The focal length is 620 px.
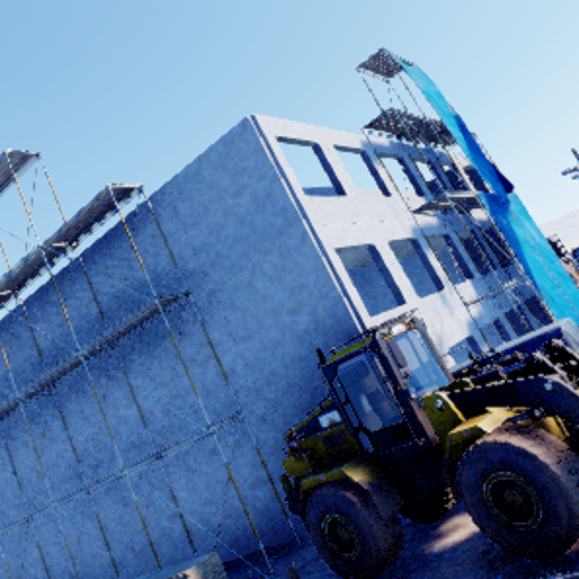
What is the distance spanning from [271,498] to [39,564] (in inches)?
494

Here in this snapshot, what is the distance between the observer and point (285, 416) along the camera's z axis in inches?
756

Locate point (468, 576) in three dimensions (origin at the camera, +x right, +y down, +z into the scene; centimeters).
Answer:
(296, 478, 1183)

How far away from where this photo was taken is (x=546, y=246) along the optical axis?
33.2 m

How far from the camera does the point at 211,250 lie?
65.2 ft

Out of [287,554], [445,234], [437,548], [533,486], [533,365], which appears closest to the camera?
[533,486]

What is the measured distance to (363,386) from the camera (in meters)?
14.9

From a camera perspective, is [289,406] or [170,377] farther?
[170,377]

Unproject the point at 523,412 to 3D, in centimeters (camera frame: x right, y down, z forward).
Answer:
(419, 214, 1237)

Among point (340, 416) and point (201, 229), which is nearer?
point (340, 416)

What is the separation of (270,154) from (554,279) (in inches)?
695

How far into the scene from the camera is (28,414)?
25.7 m

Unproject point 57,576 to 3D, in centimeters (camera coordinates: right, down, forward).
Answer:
(-935, 1120, 2563)

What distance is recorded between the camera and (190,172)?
1995cm

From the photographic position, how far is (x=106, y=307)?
891 inches

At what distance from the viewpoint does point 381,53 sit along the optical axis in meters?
29.2

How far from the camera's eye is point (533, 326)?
30.6m

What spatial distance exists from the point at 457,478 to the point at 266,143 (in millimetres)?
10924

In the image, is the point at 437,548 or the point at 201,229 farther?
the point at 201,229

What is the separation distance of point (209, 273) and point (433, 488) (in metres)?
9.72

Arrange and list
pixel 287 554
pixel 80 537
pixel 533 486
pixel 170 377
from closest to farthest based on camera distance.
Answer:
1. pixel 533 486
2. pixel 287 554
3. pixel 170 377
4. pixel 80 537

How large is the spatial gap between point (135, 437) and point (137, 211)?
8.08 metres

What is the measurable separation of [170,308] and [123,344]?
2679 mm
